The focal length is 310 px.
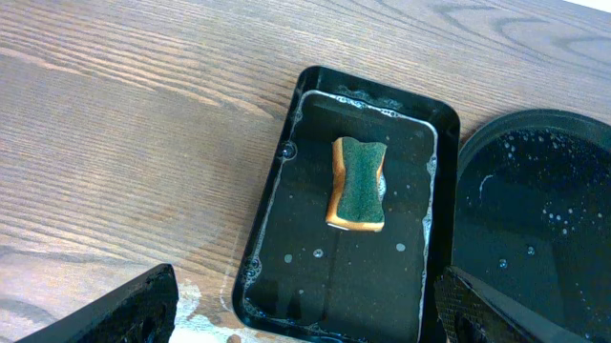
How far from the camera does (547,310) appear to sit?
31.9 cm

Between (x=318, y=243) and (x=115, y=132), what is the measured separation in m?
0.24

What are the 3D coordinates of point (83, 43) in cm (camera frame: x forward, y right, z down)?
(35.6, -26.0, -15.0)

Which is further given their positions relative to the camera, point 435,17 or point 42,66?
point 435,17

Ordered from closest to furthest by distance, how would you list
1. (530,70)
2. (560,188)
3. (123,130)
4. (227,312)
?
(227,312) → (123,130) → (560,188) → (530,70)

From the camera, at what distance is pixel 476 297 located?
0.244 feet

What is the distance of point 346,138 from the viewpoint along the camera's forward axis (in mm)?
322

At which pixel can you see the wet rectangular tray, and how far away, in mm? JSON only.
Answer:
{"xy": [305, 277], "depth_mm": 295}

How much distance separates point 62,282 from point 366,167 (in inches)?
11.65

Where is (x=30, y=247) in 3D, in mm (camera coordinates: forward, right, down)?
(276, -250, 68)

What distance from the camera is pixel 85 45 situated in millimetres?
356

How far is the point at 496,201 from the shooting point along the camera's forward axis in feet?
1.16

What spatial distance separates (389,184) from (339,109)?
0.10m

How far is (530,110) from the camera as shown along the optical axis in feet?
1.26

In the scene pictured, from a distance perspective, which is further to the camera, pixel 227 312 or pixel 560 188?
pixel 560 188

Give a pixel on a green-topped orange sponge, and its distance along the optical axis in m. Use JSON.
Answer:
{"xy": [358, 186], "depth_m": 0.305}

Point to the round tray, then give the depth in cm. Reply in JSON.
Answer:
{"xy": [535, 239], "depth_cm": 34.4}

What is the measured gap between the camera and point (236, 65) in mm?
374

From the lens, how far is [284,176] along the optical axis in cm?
32.6

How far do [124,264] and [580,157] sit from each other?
53.7cm
